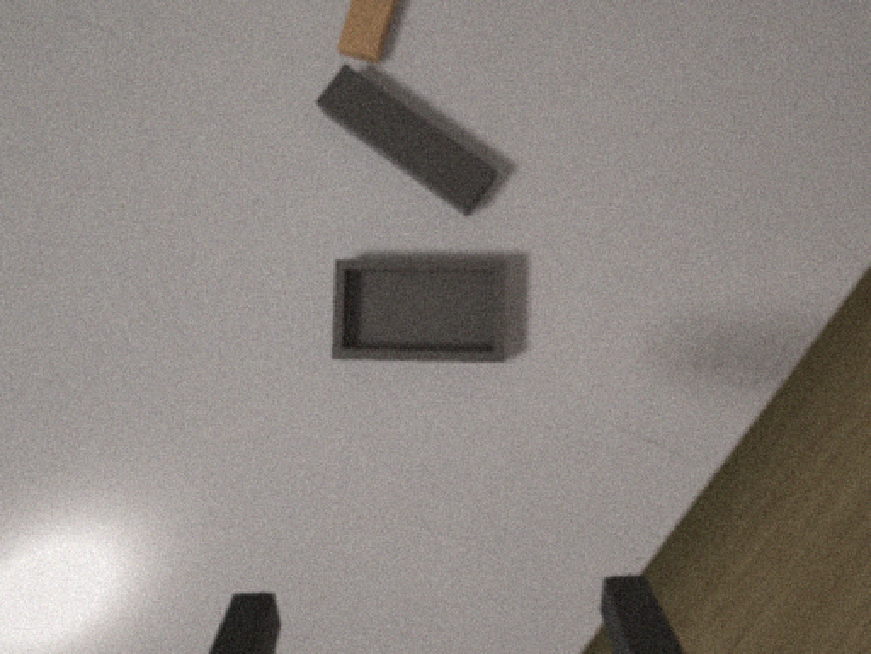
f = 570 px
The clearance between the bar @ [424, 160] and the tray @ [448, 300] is 2.3 cm.
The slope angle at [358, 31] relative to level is 0°.
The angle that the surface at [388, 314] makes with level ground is 0°.
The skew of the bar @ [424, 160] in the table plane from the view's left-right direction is 37°.
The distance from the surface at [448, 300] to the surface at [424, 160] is 6.7 cm.
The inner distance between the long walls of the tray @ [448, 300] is 3.8 cm.
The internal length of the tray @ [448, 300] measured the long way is 7.0 cm.
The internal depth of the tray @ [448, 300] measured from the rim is 0.8 cm.
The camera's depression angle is 83°.
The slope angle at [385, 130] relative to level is 0°.
